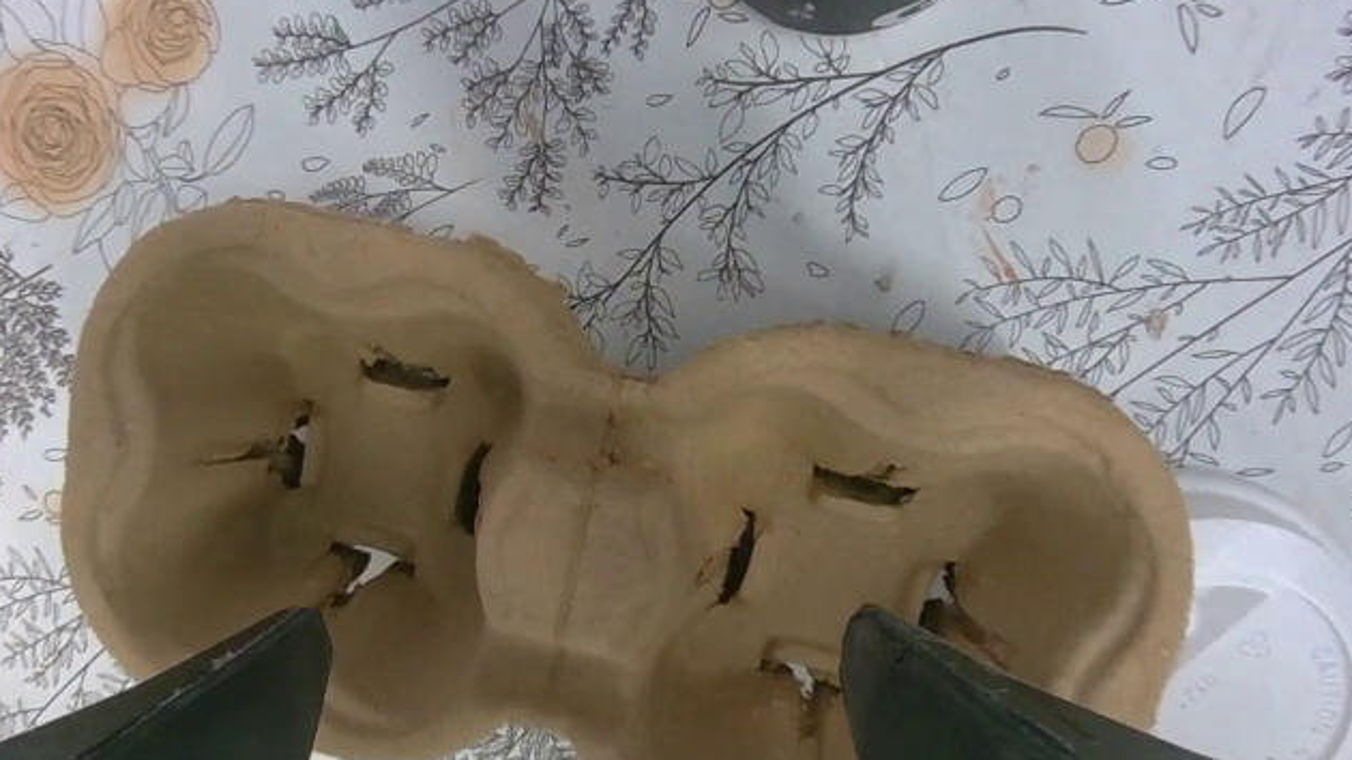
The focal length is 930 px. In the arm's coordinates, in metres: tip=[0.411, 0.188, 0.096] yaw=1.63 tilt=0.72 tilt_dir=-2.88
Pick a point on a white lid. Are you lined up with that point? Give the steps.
White lid: at (1275, 692)
Spot straight below the gripper: (606, 590)
Offset right in the picture ≈ 0.142 m
Offset up in the picture ≈ -0.030 m
Picture right, in the arm's axes = (cos(yaw), sin(yaw)) = (cos(1.63), sin(1.63)) = (-0.059, 0.998)
Picture up, in the arm's axes = (-sin(yaw), cos(yaw)) = (-0.998, -0.059)
Move = offset right · picture right + offset up · picture up = 0.142 · (-0.059, 0.998) + (-0.030) · (-0.998, -0.059) = (0.022, 0.143) m
New position = tip + move = (0.411, 0.188) + (0.022, 0.143) = (0.433, 0.331) m
Distance to move = √(0.022² + 0.143²) = 0.145 m
Lined up (within 0.02 m)? 0.145 ≥ 0.02, so no
